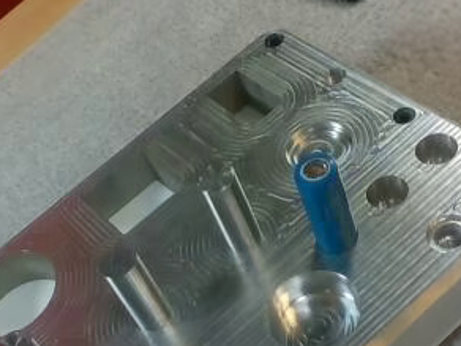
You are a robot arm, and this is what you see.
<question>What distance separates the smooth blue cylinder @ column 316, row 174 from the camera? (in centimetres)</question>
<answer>39.2 centimetres from the camera.</answer>
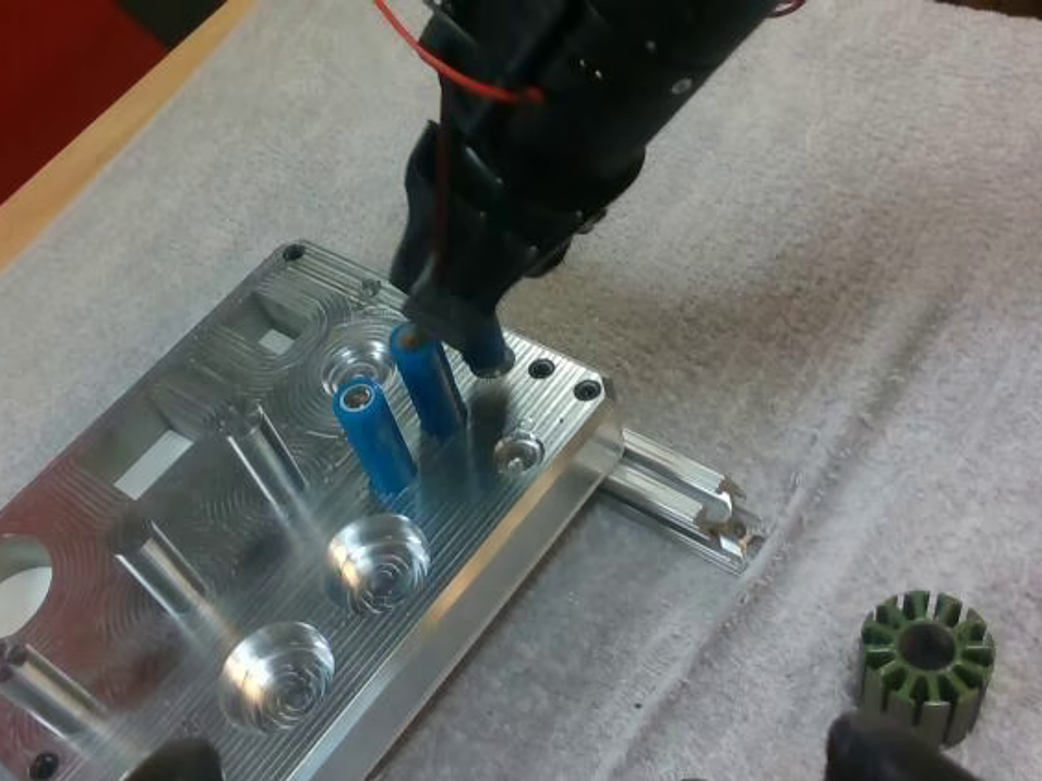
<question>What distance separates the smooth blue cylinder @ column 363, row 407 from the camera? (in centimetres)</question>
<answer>38.2 centimetres from the camera.</answer>
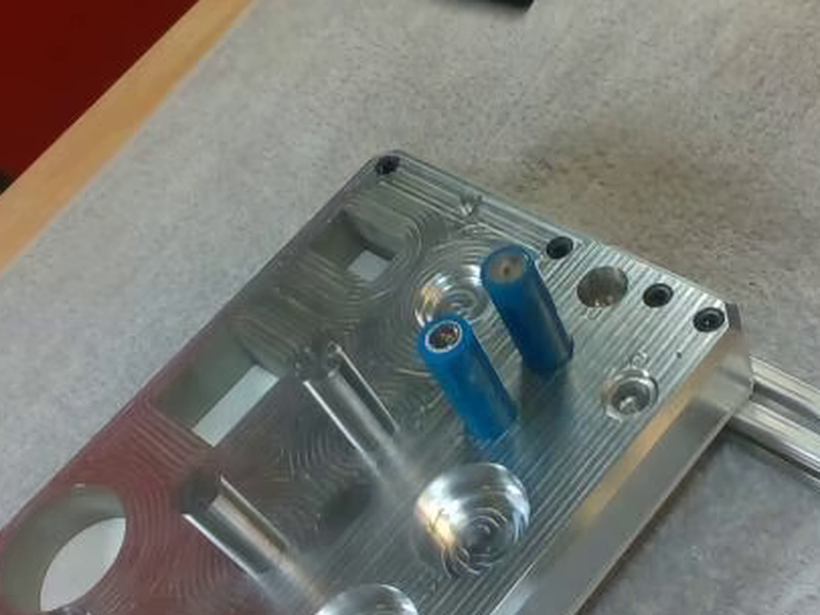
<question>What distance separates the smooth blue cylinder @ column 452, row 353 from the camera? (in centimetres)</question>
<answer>37.4 centimetres from the camera.</answer>
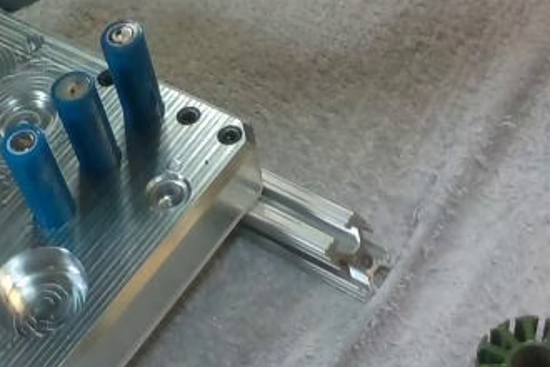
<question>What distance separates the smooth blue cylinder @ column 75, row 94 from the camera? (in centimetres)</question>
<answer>39.6 centimetres from the camera.</answer>
